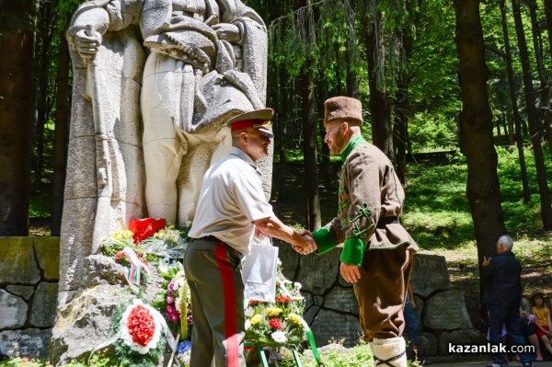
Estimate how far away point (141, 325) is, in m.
5.027
